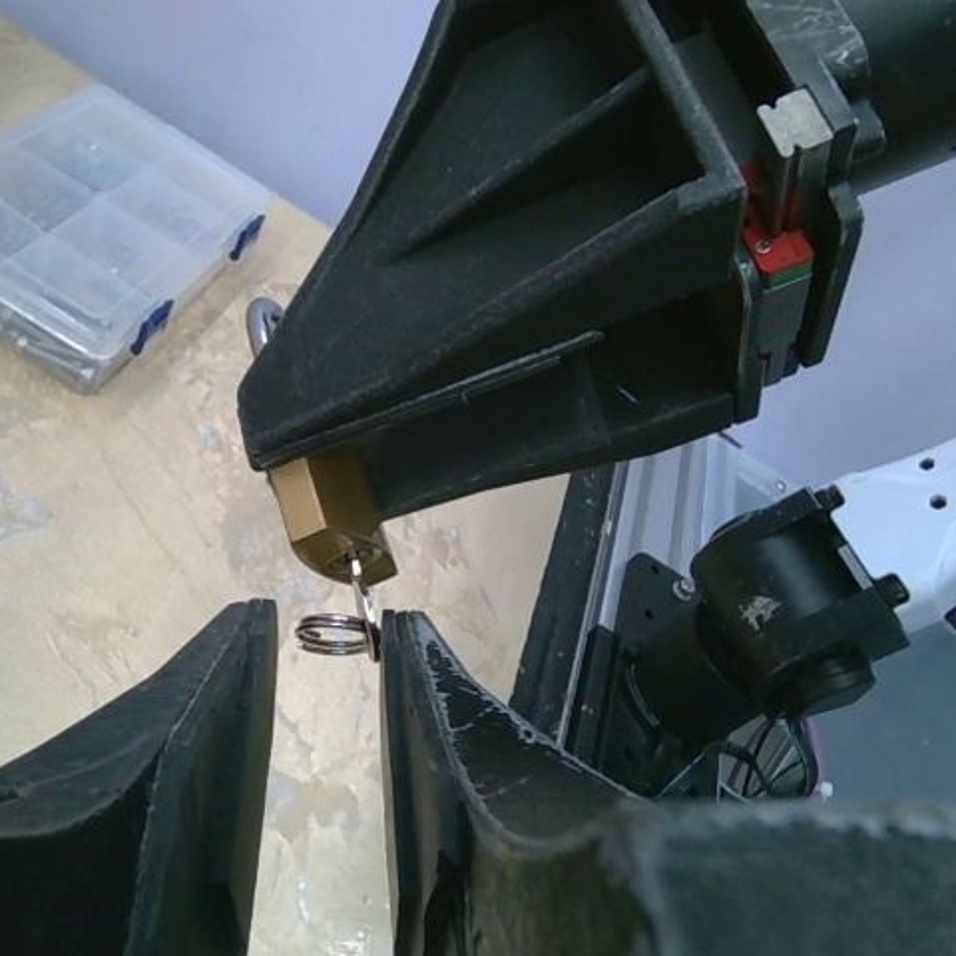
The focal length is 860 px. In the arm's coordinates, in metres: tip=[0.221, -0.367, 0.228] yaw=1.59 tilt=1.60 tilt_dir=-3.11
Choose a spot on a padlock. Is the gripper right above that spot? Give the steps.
Padlock: pixel (331, 522)
Where the gripper would land: (99, 953)
Gap right in the image ≈ -0.006 m (as if seen from straight overhead; perspective puts the point's pixel right of the landing spot)
Gap up in the image ≈ 0.008 m
Image right, in the arm's axes = (cos(yaw), sin(yaw)) = (cos(1.59), sin(1.59)) = (-0.019, 1.000)
Image up, in the arm's axes = (-sin(yaw), cos(yaw)) = (-1.000, -0.019)
Move = gap right · image right + gap up · image up = -0.006 · (-0.019, 1.000) + 0.008 · (-1.000, -0.019) = (-0.008, -0.006) m
New position = tip + move = (0.221, -0.367) + (-0.008, -0.006) = (0.213, -0.373) m
Distance to move = √((-0.008)² + (-0.006)²) = 0.010 m
Lined up (within 0.02 m)? 0.010 < 0.02, so yes
